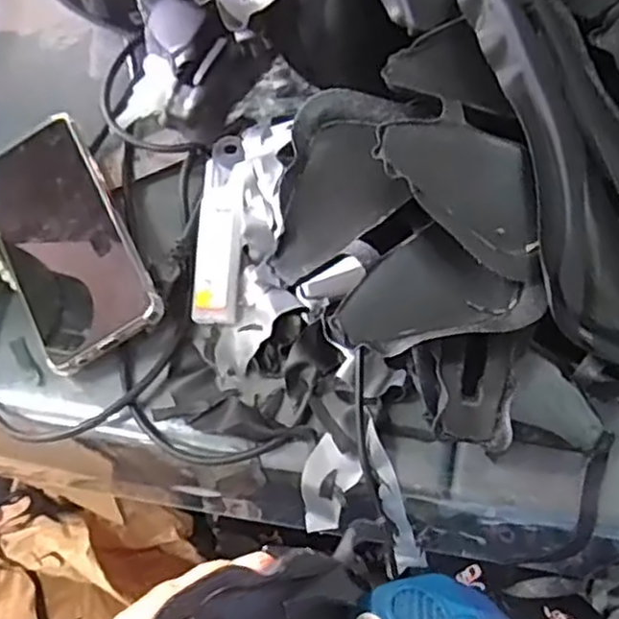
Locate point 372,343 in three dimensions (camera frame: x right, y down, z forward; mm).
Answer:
(33, 18, 354)

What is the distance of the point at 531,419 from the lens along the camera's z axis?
363mm

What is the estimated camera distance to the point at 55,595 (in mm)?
1054

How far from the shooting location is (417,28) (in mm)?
417

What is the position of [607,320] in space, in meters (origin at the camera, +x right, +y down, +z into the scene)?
(0.157, 0.006, 0.353)

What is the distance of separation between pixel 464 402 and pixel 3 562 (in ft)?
2.635

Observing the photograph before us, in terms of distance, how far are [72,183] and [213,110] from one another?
101 mm

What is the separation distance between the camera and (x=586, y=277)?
1.177 ft

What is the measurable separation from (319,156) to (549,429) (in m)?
0.189

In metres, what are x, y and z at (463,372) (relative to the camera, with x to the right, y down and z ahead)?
(0.080, 0.033, 0.353)

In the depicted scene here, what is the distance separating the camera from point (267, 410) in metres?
0.430

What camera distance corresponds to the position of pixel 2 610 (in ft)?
3.328

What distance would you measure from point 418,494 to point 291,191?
0.183 metres

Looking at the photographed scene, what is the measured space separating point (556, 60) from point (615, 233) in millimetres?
96

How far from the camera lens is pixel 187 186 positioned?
1.627ft

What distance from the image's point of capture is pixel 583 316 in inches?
13.85

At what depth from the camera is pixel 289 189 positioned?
38.6cm

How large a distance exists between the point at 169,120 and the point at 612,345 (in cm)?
31.7
